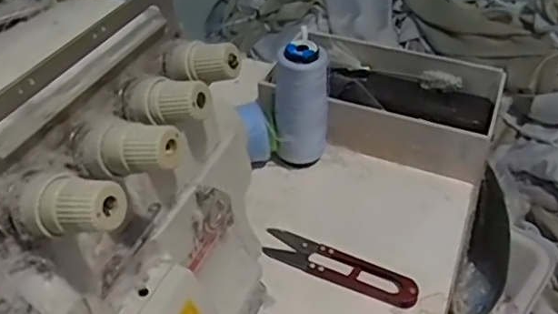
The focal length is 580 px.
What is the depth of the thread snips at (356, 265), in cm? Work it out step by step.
Edge pixels: (262, 247), (414, 304)
Real size ≈ 11.6 cm
Size in the image = √((414 - 262)² + (304 - 247)²) = 162 px
Distance from the camera = focal length · real size / size in the image = 580 · 11.6 / 162 = 41.5 cm
